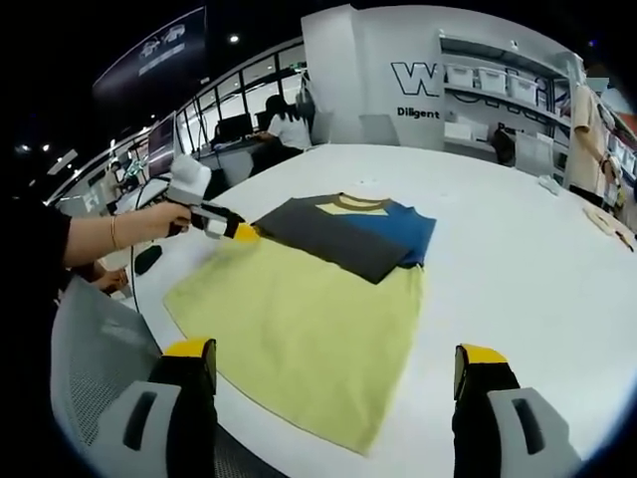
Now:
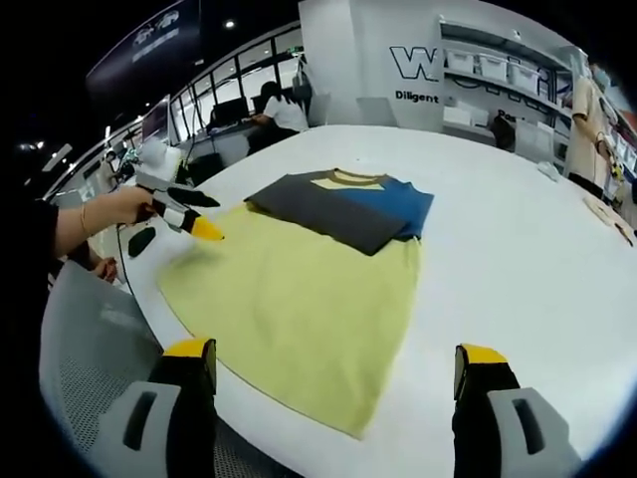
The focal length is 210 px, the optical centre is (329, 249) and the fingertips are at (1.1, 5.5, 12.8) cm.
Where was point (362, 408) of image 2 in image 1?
[367, 428]
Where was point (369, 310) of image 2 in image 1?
[374, 336]
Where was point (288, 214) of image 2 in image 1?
[294, 240]
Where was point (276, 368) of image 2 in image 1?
[284, 390]
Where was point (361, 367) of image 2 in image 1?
[366, 389]
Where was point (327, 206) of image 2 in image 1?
[333, 232]
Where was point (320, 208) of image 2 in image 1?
[326, 235]
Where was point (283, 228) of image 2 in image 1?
[289, 254]
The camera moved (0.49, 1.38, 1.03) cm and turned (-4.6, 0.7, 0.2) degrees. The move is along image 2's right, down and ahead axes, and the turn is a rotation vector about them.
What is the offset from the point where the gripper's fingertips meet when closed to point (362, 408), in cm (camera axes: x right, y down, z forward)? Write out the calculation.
Match in image 1: (367, 428)
Lens distortion: too large to triangulate
Estimated depth ≈ 13.4 cm
Right of the camera ≈ 2.7 cm
Down from the camera ≈ 13.1 cm
From the fingertips = (right, down, depth) - fingertips = (2.7, 13.1, 13.4) - (1.1, 5.5, 12.8) = (1.6, 7.6, 0.6) cm
If I closed now, would that point be between the fingertips? no
